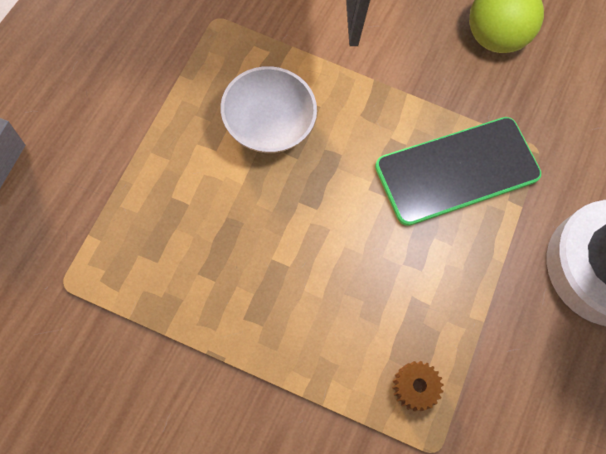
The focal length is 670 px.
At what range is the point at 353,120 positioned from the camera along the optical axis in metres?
0.642

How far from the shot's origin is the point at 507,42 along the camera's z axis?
64.2 centimetres

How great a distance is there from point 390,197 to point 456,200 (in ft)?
0.198

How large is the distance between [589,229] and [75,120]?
476 millimetres

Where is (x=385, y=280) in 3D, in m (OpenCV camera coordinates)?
(0.073, 0.047, 0.592)

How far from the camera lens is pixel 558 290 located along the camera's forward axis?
0.595 meters

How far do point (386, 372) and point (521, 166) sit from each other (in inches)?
9.20

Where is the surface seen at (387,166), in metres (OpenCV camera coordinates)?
(0.078, -0.056, 0.620)

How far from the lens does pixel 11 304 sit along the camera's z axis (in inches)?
22.19

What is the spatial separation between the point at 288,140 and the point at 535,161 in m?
0.235

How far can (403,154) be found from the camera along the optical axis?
2.051 feet

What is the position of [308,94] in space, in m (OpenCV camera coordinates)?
(0.005, -0.123, 0.619)

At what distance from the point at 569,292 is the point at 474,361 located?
102 millimetres

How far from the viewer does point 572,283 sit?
573 mm

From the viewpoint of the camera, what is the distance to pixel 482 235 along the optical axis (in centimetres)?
61.3

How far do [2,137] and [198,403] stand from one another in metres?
0.280

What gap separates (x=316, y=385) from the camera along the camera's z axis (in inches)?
21.97

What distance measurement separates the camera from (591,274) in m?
0.574
